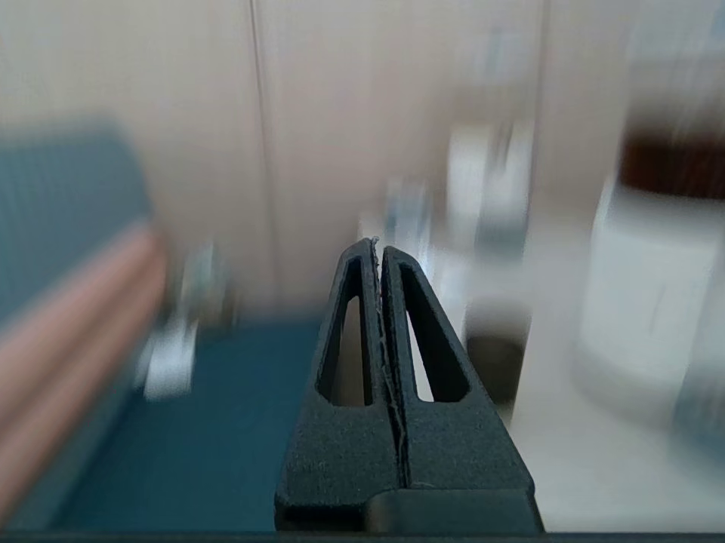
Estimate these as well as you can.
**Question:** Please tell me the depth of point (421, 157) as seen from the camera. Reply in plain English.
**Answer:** The camera sees point (421, 157) at a depth of 1.499 metres.

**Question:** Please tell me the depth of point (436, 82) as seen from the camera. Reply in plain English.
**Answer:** The camera sees point (436, 82) at a depth of 1.426 metres.

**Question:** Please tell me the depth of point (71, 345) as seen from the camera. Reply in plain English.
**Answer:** The camera sees point (71, 345) at a depth of 0.898 metres.

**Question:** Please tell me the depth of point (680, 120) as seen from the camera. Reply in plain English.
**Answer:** The camera sees point (680, 120) at a depth of 0.539 metres.

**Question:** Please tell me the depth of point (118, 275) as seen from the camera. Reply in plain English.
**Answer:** The camera sees point (118, 275) at a depth of 1.070 metres.

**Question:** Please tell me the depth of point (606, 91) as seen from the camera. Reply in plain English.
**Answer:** The camera sees point (606, 91) at a depth of 1.470 metres.

